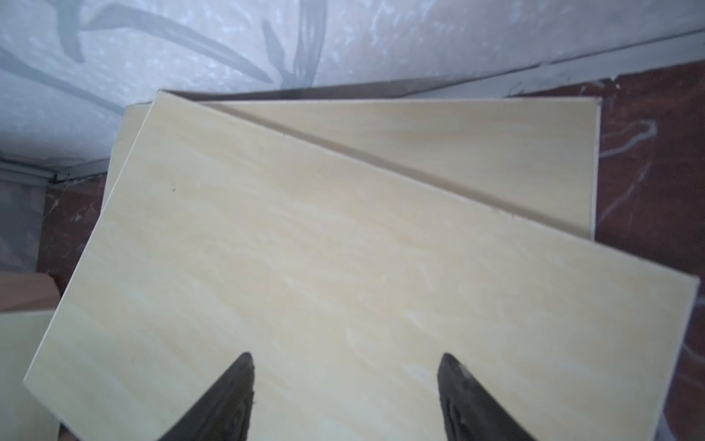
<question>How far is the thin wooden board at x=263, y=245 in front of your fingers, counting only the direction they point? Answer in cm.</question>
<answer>Around 11.7cm forward.</answer>
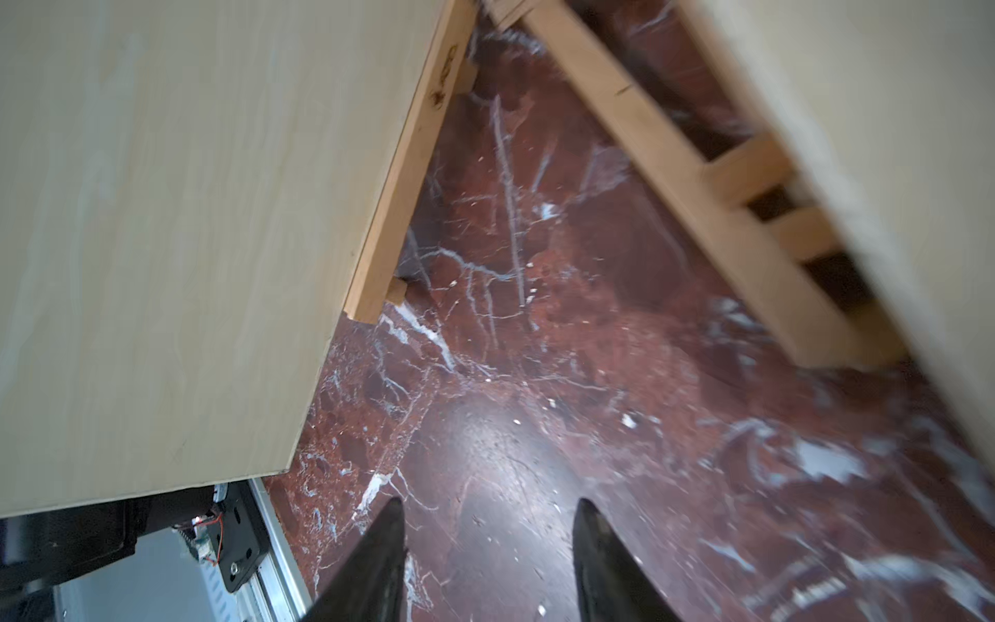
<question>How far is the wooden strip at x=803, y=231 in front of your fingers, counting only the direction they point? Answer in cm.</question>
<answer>Around 7.2cm forward.</answer>
